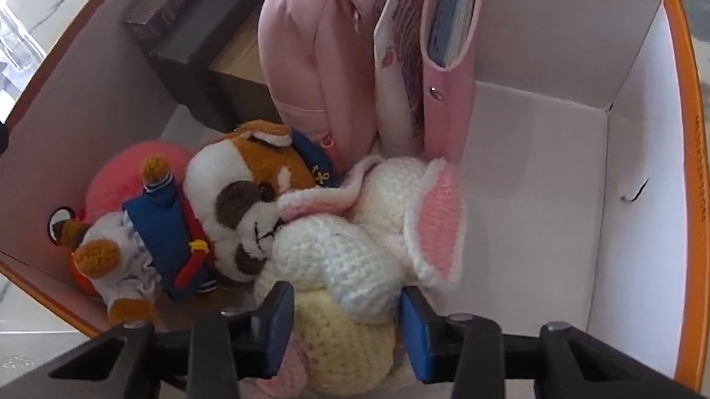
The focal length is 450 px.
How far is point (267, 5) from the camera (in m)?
0.170
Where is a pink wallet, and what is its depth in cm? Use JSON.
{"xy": [448, 88], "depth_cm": 16.6}
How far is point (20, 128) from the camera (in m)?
0.180
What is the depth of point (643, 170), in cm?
17.2
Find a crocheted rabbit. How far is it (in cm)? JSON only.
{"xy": [355, 232], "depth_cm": 14.7}
